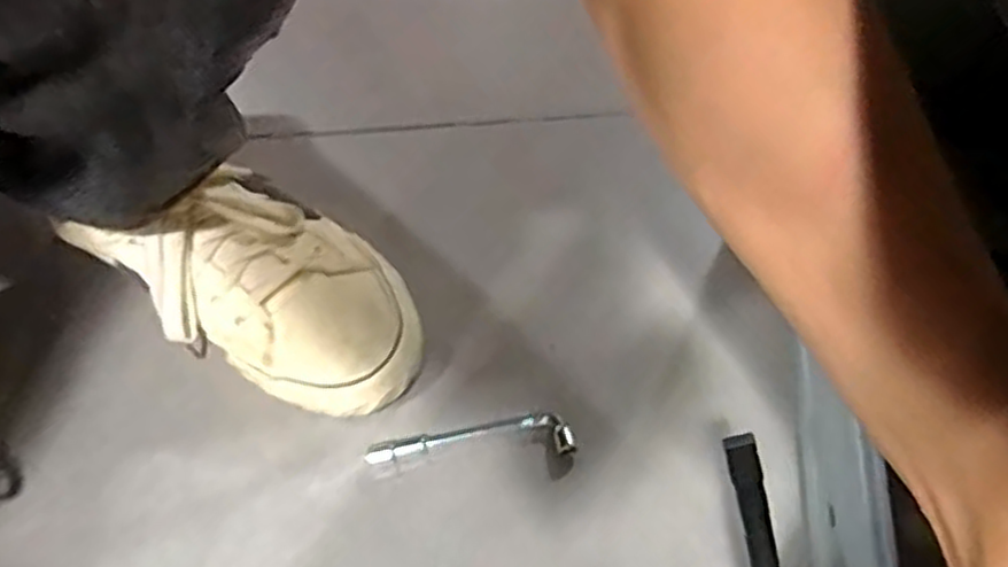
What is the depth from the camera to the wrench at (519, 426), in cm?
44.2
